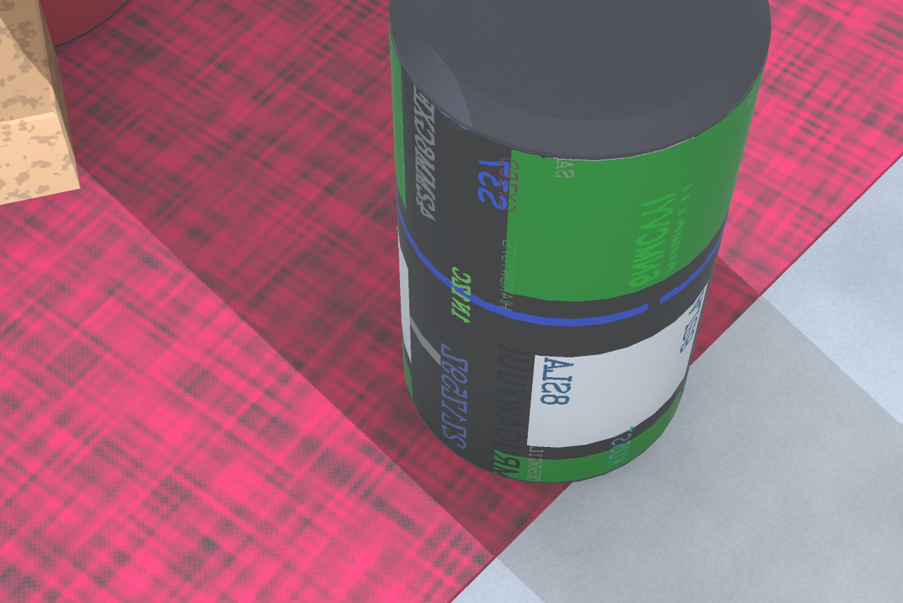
- camera-to-can at pixel (563, 215) distance: 26.1 centimetres
- the spot at pixel (602, 171) → the spot at pixel (688, 265) length: 4.4 centimetres
- Distance (the spot at pixel (605, 117), the can at pixel (563, 215)): 2.1 centimetres
